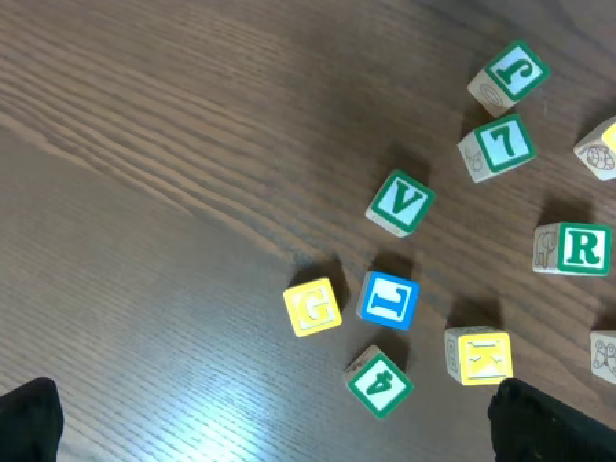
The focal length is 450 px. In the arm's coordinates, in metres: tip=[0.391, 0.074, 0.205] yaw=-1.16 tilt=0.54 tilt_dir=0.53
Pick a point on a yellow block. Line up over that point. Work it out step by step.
Yellow block: at (310, 297)
Going straight down, the gripper lands at: (289, 325)
Error right in the image ≈ 0.013 m
Error up in the image ≈ 0.017 m
Image right, in the arm's axes = (cos(yaw), sin(yaw)) = (cos(-1.16), sin(-1.16)) = (0.399, -0.917)
Image up, in the arm's axes = (-sin(yaw), cos(yaw)) = (0.917, 0.399)
Move = error right · image right + error up · image up = 0.013 · (0.399, -0.917) + 0.017 · (0.917, 0.399) = (0.021, -0.005) m
Target = tip + move = (0.391, 0.074) + (0.021, -0.005) = (0.412, 0.069) m
Length of the move = √(0.021² + (-0.005)²) = 0.022 m
Lined up before the move (within 0.02 m)? 0.022 ≥ 0.02, so no
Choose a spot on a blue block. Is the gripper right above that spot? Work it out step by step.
Blue block: at (388, 297)
Going straight down, the gripper lands at: (289, 325)
Error right in the image ≈ 0.060 m
Error up in the image ≈ 0.018 m
Image right, in the arm's axes = (cos(yaw), sin(yaw)) = (cos(-1.16), sin(-1.16)) = (0.399, -0.917)
Image up, in the arm's axes = (-sin(yaw), cos(yaw)) = (0.917, 0.399)
Move = error right · image right + error up · image up = 0.060 · (0.399, -0.917) + 0.018 · (0.917, 0.399) = (0.040, -0.048) m
Target = tip + move = (0.391, 0.074) + (0.040, -0.048) = (0.431, 0.026) m
Length of the move = √(0.040² + (-0.048)²) = 0.062 m
Lined up (within 0.02 m)? 0.062 ≥ 0.02, so no
